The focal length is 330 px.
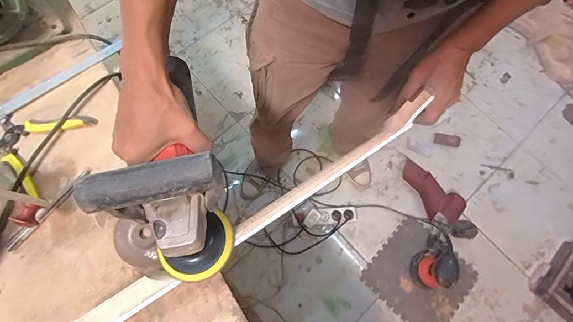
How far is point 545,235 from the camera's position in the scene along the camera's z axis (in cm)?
134.3

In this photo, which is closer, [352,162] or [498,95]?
[352,162]

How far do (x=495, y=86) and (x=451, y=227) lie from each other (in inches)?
28.35

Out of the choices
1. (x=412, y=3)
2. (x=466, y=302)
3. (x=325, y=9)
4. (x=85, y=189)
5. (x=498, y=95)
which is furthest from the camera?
(x=498, y=95)

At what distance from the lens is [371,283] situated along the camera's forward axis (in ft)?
3.85

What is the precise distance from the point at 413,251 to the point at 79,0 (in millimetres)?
1656

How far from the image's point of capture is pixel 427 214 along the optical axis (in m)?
1.24

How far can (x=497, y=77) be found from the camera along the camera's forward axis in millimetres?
1535

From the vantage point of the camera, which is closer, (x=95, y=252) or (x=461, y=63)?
(x=95, y=252)

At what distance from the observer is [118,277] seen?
16.99 inches

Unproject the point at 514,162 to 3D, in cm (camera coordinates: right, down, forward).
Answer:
(86.8, 0.1, 138.2)

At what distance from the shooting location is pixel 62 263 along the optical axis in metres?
0.43

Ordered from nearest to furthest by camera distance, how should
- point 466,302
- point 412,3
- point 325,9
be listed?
1. point 412,3
2. point 325,9
3. point 466,302

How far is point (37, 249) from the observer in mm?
425

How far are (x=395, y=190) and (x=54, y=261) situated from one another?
3.650 feet

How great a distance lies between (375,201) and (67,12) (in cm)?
109.8

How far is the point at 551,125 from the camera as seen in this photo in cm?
145.5

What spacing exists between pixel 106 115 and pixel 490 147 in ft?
4.61

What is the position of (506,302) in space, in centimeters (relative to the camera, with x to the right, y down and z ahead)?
(72.9, 47.4, 121.9)

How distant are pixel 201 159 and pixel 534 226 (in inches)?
55.58

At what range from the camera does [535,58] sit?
1.54 metres

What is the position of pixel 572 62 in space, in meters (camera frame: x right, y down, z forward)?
(1.155, -0.409, 1.481)

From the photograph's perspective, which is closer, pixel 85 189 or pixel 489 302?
pixel 85 189
